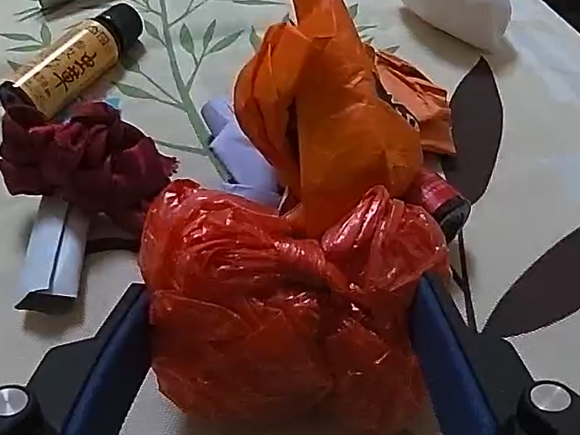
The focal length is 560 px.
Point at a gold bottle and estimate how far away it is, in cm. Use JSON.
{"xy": [71, 70], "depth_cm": 20.9}
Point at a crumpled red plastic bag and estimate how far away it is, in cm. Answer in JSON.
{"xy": [289, 324], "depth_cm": 10.6}
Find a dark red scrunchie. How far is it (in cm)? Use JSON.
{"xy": [80, 156], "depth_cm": 15.8}
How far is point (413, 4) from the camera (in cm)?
24.6
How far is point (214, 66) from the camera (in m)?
0.23
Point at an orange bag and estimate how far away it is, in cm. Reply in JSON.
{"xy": [321, 106], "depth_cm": 13.6}
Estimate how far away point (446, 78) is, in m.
0.23
